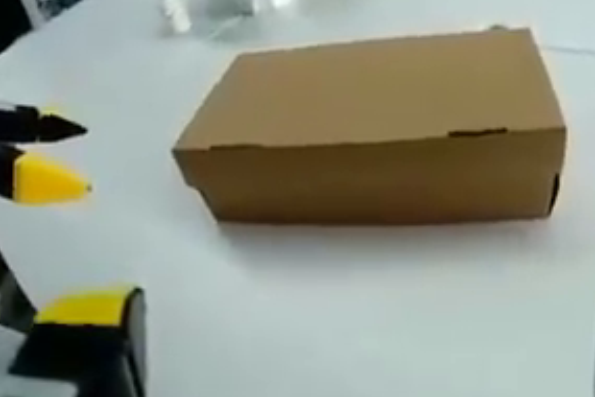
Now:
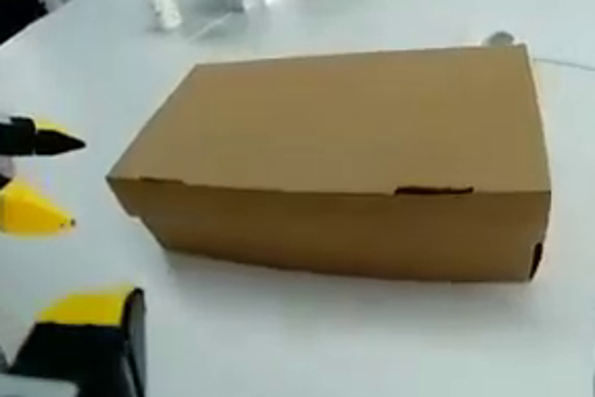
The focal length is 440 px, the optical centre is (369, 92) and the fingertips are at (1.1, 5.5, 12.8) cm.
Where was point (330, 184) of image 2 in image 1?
[386, 136]
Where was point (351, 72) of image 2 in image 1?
[385, 53]
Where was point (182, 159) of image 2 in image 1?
[245, 129]
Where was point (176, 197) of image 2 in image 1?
[235, 164]
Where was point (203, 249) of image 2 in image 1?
[249, 215]
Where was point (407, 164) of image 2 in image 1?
[441, 119]
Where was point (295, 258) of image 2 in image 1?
[335, 213]
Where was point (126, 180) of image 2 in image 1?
[194, 151]
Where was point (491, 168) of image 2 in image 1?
[514, 115]
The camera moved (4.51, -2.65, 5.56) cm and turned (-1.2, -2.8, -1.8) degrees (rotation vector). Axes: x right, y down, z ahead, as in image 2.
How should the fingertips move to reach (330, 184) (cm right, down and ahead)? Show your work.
Same point in image 1: (386, 136)
Lens distortion: small
Without the rotation = (386, 136) rotated by (1.2, 2.8, 1.8) degrees = (406, 128)
Parallax in x = 406 - 330 = 76 px
Pixels from centre = 406 - 369 = 37 px
Depth = (focal length · move right - pixels from centre · move ahead) / parallax = (440 · 4.51 - 37 · 5.56) / 76 = (1984.4 - 205.72) / 76 = 1778.68 / 76 = 23.4 cm
Right of the camera = (x - centre x) · depth / focal length = (330 - 369) · 23.4 / 440 = -2.1 cm
Down from the camera = (y - centre y) · depth / focal length = (184 - 92) · 23.4 / 440 = 4.9 cm
Offset = (right, down, depth) - fingertips = (-2.1, 4.9, 23.4) - (1.1, 5.5, 12.8) = (-3.2, -0.6, 10.6) cm
Is that point where the fingertips would close? no
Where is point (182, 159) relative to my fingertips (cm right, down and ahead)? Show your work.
Same point in image 1: (245, 129)
Lens distortion: too large to triangulate
Depth ≈ 27.8 cm
Right of the camera ≈ -12.7 cm
Down from the camera ≈ 4.6 cm
Offset = (right, down, depth) - fingertips = (-12.7, 4.6, 27.8) - (1.1, 5.5, 12.8) = (-13.8, -0.9, 15.0) cm
Is that point where the fingertips would close? no
